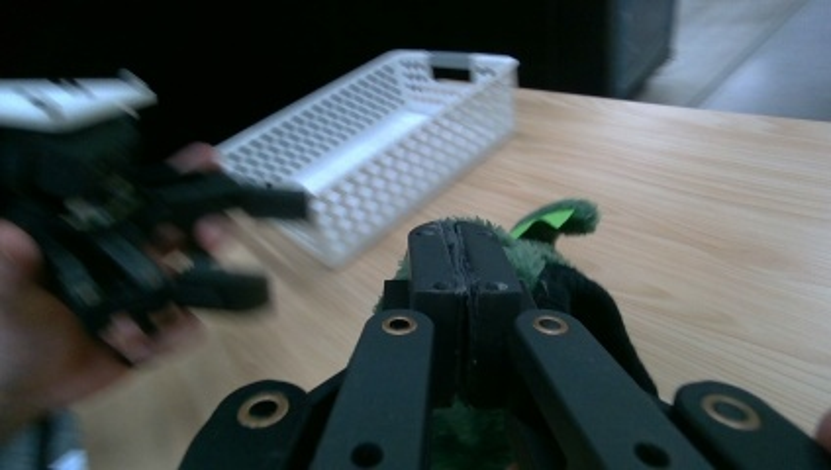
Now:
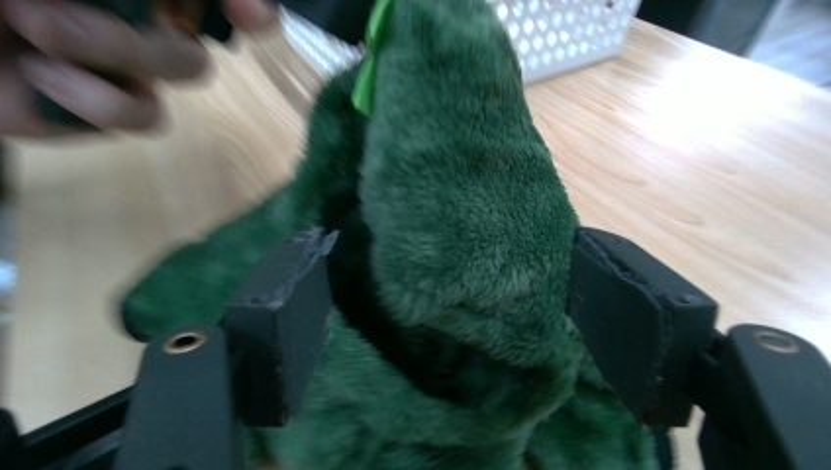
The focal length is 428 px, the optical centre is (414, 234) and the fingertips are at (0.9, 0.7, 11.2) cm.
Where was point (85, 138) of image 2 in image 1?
[131, 375]
